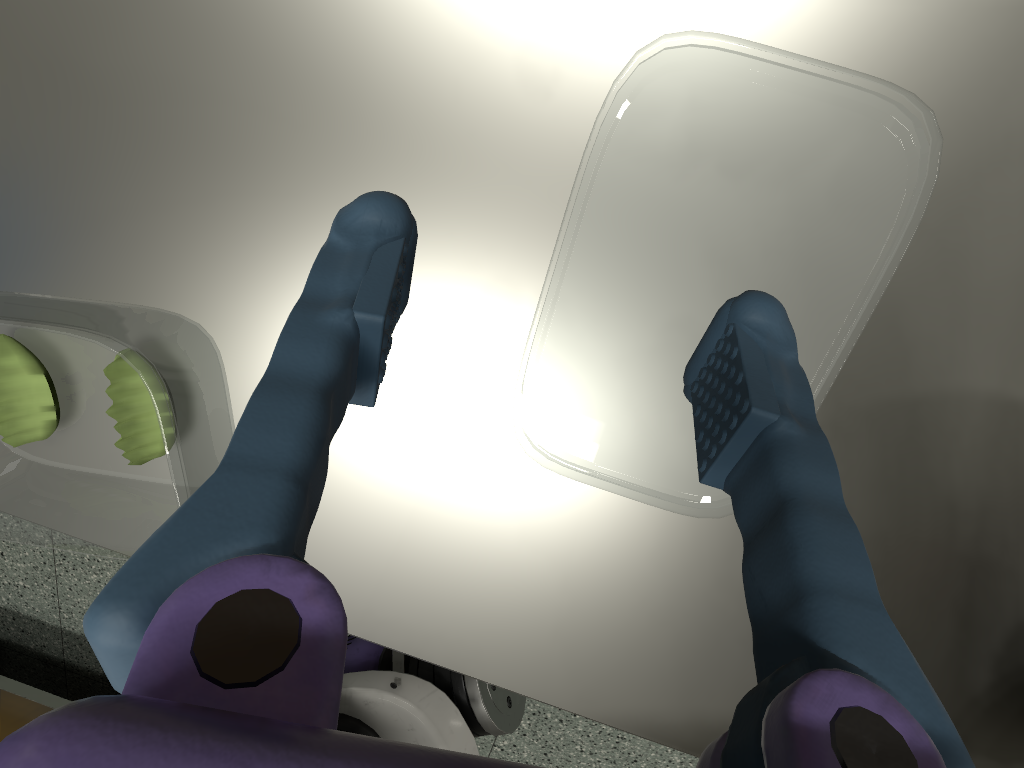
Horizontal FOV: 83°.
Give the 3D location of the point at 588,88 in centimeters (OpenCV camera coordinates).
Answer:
(2.6, -10.2, 20.0)

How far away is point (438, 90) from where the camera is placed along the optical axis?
209mm

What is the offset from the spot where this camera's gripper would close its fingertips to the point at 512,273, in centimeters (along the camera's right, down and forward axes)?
(-1.1, -2.5, 9.6)

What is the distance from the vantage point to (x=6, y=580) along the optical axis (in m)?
1.643

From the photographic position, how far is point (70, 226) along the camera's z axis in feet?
0.842

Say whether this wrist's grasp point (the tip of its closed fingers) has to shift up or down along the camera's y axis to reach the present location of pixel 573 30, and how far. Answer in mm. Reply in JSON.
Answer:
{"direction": "up", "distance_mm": 99}

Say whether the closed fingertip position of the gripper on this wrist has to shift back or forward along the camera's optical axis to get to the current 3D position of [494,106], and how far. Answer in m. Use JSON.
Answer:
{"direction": "forward", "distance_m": 0.074}

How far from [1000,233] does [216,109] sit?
286 millimetres

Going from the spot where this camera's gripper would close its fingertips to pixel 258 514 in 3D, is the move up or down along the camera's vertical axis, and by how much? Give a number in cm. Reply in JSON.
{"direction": "down", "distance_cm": 3.4}

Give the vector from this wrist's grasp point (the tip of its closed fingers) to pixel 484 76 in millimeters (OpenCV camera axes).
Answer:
(-21, -89, 70)

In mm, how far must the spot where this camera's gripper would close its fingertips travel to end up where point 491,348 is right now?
112

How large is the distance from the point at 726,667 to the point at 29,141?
39.5 centimetres

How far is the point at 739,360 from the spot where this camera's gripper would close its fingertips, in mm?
41

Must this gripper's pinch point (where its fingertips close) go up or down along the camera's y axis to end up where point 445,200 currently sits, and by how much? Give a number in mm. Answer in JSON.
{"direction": "up", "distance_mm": 52}

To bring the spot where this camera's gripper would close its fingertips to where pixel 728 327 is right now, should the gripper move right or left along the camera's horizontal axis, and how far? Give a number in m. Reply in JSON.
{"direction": "right", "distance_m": 0.035}

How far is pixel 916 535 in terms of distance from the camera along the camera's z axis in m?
0.243

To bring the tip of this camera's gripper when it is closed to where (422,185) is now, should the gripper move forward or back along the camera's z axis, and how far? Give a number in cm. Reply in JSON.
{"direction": "forward", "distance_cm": 8.9}

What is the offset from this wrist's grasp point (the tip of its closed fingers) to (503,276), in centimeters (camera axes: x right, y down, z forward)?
(-1.5, -2.4, 9.7)

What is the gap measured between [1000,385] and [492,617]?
242 millimetres

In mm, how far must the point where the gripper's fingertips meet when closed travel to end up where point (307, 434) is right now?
73
